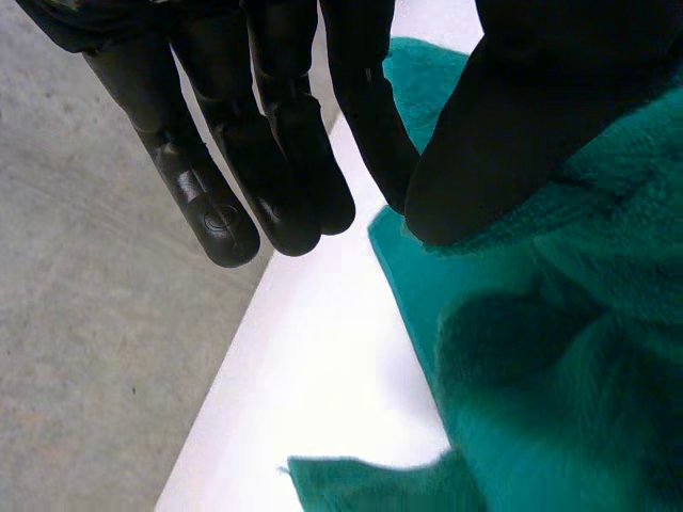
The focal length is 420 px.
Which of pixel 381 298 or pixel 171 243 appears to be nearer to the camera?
pixel 381 298

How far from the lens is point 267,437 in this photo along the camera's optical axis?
40.6 cm

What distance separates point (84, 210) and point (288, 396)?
0.405 meters

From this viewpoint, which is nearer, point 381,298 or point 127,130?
point 381,298

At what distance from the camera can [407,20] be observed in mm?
695

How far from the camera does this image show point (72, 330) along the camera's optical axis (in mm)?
565

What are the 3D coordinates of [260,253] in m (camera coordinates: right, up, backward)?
(-0.136, 0.010, -0.699)

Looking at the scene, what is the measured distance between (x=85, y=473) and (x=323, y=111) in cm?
67.7

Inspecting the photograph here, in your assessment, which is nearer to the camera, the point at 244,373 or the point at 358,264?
the point at 358,264

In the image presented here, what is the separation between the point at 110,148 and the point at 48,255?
171 mm

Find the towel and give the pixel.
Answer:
[576, 353]

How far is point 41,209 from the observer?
1.820 ft

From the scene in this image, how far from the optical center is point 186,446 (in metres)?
0.609

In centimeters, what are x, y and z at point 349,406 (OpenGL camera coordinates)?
(0.5, -11.2, -31.8)

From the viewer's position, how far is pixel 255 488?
378mm

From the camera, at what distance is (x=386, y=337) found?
31.9 cm

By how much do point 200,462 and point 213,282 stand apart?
259mm

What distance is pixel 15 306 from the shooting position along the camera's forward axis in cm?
53.6
